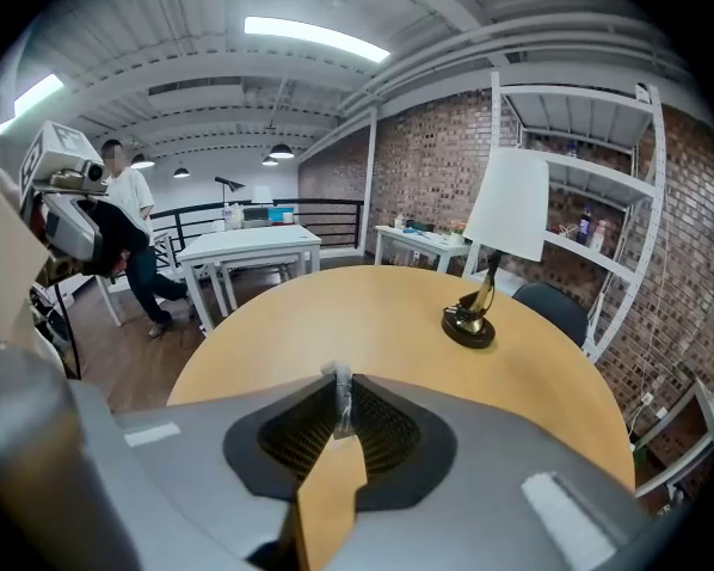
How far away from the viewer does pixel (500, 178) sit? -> 0.234 meters.
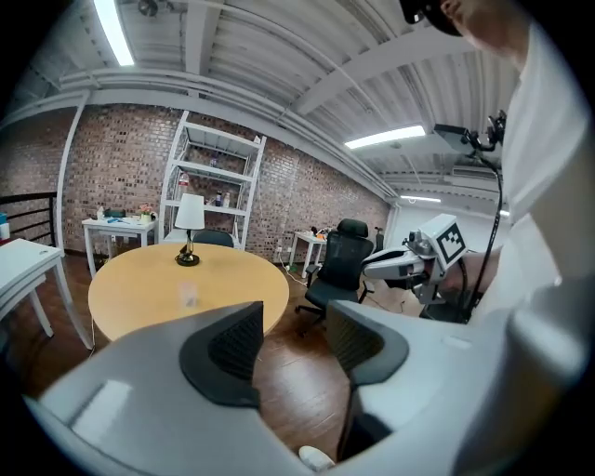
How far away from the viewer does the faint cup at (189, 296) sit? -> 0.406 meters.
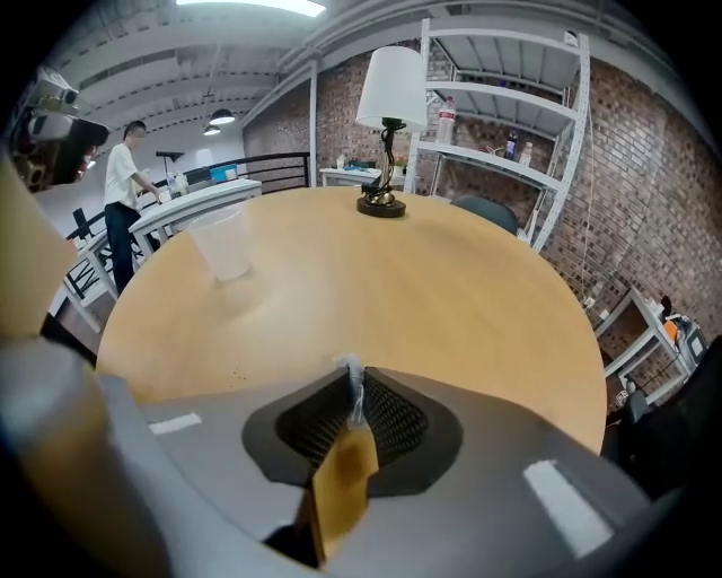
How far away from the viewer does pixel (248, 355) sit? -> 0.124 meters.
